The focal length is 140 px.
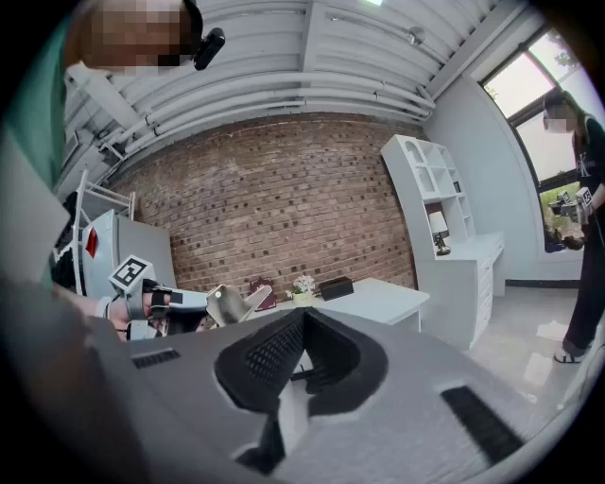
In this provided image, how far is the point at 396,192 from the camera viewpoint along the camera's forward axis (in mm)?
1313

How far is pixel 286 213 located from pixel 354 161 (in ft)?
2.837

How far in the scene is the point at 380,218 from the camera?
1252mm

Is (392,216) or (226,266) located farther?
(392,216)

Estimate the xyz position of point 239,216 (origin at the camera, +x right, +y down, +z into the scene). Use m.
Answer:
(-0.531, -0.179, 1.096)

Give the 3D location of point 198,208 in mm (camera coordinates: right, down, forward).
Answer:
(-915, -256, 1056)

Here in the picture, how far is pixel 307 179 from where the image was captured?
47.28 inches

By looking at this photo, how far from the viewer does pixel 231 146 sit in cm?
114.8

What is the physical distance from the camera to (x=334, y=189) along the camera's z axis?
1.221m

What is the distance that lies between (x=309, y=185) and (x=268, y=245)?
24.16 inches

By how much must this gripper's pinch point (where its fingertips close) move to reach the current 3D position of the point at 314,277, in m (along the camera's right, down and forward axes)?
(0.084, 0.264, 1.011)

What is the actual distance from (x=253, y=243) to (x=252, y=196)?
0.395 metres

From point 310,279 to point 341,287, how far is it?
0.217 m

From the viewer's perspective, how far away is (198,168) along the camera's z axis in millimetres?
1089

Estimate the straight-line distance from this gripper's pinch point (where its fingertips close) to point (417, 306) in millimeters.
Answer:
719

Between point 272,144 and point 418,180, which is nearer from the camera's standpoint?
point 418,180

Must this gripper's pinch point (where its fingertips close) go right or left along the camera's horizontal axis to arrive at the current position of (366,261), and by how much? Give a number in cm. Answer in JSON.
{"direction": "right", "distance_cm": 54.9}

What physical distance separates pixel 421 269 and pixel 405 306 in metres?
0.863

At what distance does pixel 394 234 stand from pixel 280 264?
3.623 feet

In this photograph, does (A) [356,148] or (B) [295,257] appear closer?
(B) [295,257]

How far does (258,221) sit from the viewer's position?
111.0cm

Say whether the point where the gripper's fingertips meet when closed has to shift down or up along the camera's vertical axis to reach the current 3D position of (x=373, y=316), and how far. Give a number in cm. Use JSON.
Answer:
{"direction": "down", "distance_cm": 30.2}

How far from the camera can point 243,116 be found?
1175mm

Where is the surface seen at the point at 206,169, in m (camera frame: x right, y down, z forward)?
(-0.911, -0.635, 1.097)

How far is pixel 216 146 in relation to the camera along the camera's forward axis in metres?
1.132
